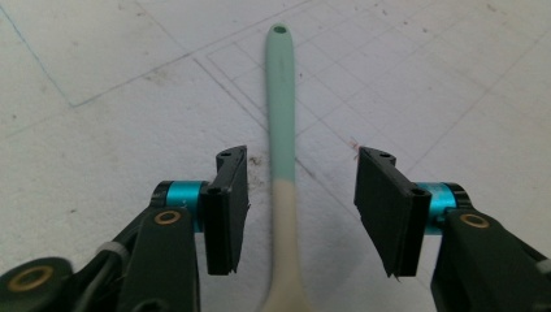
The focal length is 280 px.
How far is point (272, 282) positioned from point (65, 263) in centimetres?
7.0

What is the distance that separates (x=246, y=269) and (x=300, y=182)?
0.044m

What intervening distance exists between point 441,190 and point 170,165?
4.08 inches

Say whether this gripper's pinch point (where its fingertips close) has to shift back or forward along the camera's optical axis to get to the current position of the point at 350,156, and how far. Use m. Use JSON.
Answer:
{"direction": "forward", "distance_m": 0.022}

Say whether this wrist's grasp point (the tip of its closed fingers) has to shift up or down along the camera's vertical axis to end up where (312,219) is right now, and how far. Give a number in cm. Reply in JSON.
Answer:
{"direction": "down", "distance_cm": 1.9}

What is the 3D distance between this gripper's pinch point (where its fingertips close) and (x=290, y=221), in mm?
20

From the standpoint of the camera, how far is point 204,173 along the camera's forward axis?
12.4 centimetres

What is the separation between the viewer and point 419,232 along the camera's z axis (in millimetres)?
70

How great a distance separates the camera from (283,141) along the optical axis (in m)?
0.134

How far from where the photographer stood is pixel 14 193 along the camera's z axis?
112 mm

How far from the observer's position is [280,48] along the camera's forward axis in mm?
164

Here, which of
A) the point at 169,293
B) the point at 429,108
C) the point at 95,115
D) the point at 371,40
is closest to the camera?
the point at 169,293

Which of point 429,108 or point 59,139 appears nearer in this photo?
point 59,139

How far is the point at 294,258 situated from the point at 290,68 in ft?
0.333

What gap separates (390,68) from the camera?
17.2 cm

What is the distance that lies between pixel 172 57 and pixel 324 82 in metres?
0.087

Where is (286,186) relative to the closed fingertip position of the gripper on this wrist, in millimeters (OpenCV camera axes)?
(-5, 6, 10)

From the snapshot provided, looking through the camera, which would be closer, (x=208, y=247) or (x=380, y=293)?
(x=208, y=247)

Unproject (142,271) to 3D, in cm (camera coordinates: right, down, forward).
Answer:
(-2.4, 2.1, 5.0)

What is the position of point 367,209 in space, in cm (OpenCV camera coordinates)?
(3.0, 1.8, 9.2)

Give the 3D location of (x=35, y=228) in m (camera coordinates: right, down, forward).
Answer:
(-0.091, 0.027, 0.106)

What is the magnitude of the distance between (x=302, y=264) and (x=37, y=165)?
0.387 ft

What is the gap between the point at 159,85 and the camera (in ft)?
0.482

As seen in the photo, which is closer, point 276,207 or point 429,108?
point 276,207

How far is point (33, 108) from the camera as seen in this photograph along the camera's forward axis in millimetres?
133

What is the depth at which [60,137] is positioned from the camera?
0.415 ft

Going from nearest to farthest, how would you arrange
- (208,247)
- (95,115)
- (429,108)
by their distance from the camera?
(208,247), (95,115), (429,108)
